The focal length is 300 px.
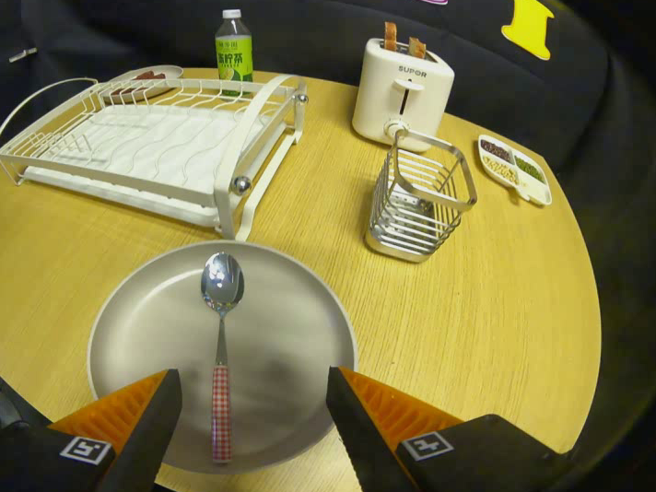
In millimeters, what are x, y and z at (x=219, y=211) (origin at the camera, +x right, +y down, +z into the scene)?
(-80, -31, 215)

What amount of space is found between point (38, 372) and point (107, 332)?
0.343 ft

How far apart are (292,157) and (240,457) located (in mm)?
369

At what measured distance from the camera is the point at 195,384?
18.0cm

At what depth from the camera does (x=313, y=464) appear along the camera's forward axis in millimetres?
158

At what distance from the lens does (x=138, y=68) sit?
2.066 feet

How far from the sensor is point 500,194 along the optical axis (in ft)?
1.305

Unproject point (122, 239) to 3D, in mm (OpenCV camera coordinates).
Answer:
(-204, -10, 252)

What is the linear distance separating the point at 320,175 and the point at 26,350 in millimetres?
390

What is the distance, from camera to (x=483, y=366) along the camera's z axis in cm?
22.2

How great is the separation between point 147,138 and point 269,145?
0.185m

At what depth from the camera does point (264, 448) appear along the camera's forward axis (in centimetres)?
15.3

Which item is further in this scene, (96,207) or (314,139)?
(314,139)

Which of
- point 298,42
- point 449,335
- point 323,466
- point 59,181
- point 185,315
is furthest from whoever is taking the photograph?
point 298,42

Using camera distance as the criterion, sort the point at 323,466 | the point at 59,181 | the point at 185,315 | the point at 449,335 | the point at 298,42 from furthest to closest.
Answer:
1. the point at 298,42
2. the point at 59,181
3. the point at 449,335
4. the point at 185,315
5. the point at 323,466

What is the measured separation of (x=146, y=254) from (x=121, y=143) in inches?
9.59

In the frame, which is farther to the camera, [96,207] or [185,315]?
[96,207]

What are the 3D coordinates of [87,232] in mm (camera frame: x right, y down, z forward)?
(-253, -20, 249)

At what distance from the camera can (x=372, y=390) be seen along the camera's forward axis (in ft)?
0.386

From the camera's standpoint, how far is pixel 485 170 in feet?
1.423

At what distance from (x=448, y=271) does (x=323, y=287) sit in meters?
0.141

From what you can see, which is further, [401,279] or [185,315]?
[401,279]

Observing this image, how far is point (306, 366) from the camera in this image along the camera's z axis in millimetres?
201
